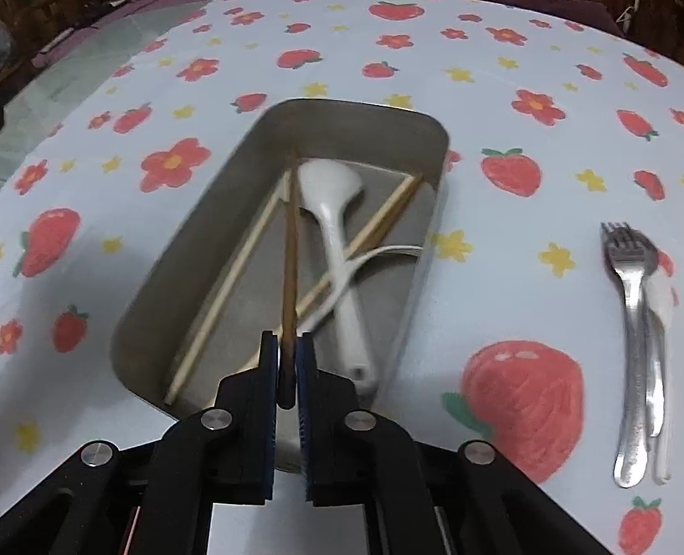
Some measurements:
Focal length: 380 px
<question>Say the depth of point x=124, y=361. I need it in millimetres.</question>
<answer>Looks like 156 mm.</answer>
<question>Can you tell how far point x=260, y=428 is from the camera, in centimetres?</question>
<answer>8.0 cm.</answer>
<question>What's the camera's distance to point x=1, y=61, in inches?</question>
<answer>Roughly 37.4 in.</answer>
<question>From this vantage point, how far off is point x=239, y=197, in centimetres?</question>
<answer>About 23.0 cm.</answer>
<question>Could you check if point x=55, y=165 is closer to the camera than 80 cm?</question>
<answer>yes</answer>
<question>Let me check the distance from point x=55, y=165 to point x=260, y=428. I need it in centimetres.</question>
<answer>Close to 42.3 cm.</answer>
